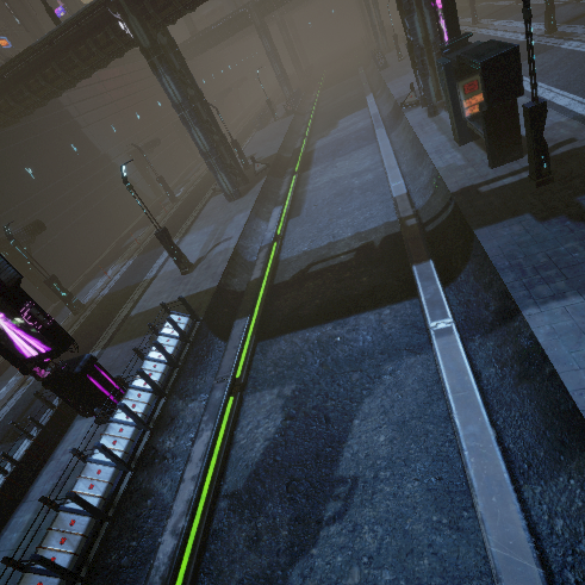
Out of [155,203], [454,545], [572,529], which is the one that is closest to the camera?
[572,529]

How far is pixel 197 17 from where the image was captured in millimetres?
71227

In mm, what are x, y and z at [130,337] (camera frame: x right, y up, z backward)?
(-6875, -1942, -16297)

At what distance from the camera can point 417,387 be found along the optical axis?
9.40 metres

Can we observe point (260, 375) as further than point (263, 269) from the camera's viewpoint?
No

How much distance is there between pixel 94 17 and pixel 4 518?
2275 cm

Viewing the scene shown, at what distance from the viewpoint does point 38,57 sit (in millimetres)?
21553

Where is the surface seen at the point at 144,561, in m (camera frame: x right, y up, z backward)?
(-3.35, -6.13, -8.63)

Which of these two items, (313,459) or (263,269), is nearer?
(313,459)

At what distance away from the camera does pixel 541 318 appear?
8.08 meters

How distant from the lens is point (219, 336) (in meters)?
14.6

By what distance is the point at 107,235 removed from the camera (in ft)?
106

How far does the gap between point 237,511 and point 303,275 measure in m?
9.57

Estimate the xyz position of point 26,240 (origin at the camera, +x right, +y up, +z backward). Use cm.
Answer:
(-1554, 305, -2263)

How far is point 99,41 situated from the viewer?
21.0 meters

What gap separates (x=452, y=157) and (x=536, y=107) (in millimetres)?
5762

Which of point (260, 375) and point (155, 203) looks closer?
point (260, 375)

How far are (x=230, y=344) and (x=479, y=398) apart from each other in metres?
8.12

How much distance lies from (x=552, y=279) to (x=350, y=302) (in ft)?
20.0

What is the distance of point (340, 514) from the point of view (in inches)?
308

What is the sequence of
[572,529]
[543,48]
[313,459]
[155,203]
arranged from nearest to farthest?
[572,529], [313,459], [543,48], [155,203]

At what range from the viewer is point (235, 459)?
10.2 m

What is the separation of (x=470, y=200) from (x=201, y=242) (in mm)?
14532
